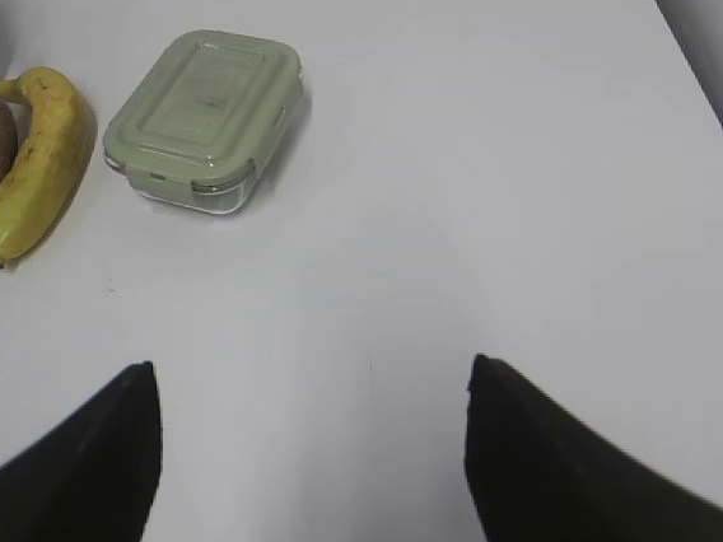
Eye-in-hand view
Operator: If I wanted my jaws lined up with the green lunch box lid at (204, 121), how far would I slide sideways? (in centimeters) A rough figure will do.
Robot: Left by 6 centimeters
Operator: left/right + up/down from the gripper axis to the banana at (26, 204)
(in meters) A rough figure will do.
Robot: Left by 0.18 meters, down by 0.05 meters
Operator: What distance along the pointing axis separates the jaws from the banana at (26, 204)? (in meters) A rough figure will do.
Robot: ~0.29 meters
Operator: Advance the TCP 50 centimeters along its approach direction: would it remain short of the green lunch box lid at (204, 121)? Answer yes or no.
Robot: No
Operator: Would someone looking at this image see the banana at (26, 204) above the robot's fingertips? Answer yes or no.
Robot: Yes
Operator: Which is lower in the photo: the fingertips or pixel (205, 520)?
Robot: Pixel (205, 520)
